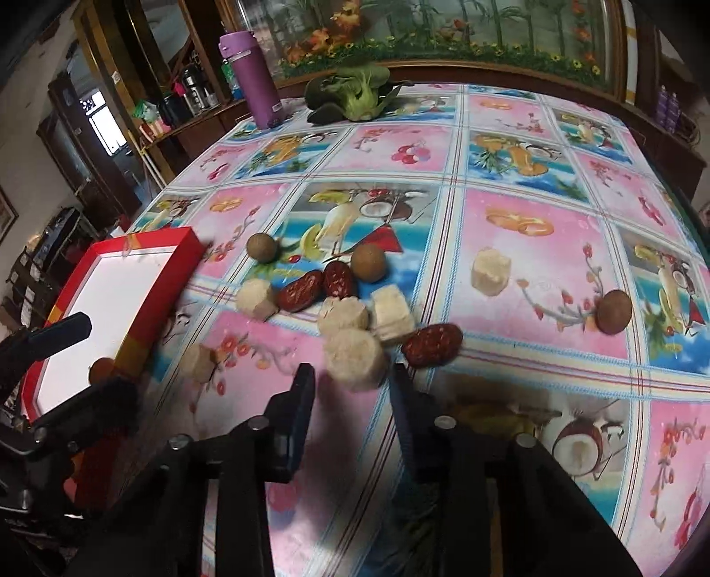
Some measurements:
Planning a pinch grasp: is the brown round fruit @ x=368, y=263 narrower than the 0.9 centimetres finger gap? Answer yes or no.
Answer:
No
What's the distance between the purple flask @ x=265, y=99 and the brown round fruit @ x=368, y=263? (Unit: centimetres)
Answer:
45.5 centimetres
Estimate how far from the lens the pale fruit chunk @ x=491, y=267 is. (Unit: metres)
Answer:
0.136 metres
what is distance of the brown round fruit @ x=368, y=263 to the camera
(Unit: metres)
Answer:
0.150 metres
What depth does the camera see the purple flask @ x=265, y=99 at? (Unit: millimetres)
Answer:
385 millimetres
